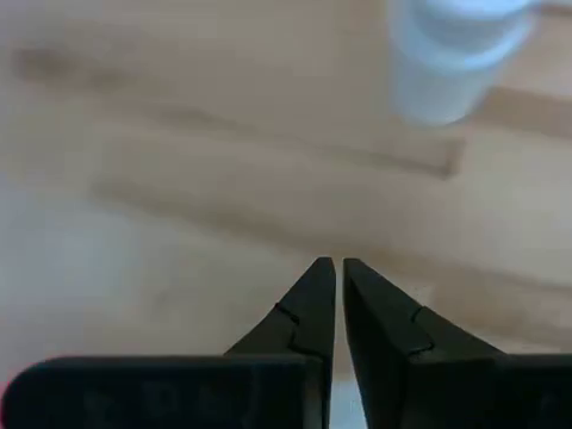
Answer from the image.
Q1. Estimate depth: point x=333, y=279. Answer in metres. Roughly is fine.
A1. about 0.09 metres

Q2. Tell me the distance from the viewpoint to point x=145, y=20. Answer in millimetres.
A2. about 192 millimetres

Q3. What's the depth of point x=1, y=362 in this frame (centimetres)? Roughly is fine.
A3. about 18 centimetres

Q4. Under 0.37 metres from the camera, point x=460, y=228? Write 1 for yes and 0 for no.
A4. 1

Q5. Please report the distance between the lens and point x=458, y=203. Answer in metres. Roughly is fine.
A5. about 0.15 metres

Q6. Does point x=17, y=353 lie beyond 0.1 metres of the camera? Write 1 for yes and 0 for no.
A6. 1

